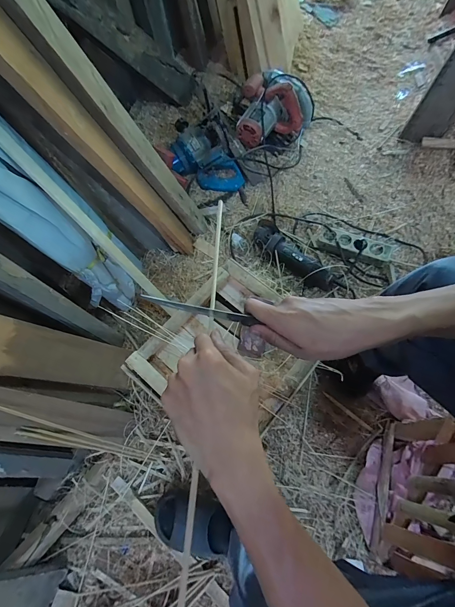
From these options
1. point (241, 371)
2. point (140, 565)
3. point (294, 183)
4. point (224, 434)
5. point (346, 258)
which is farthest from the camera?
point (294, 183)

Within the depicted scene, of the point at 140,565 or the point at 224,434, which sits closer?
the point at 224,434

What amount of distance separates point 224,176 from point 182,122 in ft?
0.736

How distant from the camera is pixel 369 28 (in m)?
1.507

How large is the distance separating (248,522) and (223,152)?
102.5 cm

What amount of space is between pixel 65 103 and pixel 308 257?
0.698 m

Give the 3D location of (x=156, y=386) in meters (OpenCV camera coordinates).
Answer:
(-0.122, 0.142, 0.505)

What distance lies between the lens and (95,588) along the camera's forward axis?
63.5 centimetres

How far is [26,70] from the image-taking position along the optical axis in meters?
0.463

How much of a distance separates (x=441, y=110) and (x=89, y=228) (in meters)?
1.104

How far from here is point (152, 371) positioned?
1.683ft

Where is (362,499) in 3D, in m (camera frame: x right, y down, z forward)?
(0.295, 0.435, 0.697)

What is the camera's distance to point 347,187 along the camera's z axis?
1.077m

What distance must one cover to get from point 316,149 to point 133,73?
0.693 metres

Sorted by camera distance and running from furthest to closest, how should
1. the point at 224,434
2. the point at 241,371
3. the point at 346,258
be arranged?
the point at 346,258 → the point at 241,371 → the point at 224,434

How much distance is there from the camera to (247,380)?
0.867 ft

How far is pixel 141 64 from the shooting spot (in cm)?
100.6

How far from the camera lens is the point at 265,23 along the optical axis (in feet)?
3.274

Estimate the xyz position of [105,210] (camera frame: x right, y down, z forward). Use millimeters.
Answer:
(-317, -235, 762)

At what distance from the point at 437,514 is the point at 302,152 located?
3.518ft

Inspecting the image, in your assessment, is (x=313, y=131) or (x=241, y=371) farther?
(x=313, y=131)

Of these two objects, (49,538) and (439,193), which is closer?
(49,538)

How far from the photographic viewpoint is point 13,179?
52.3 centimetres
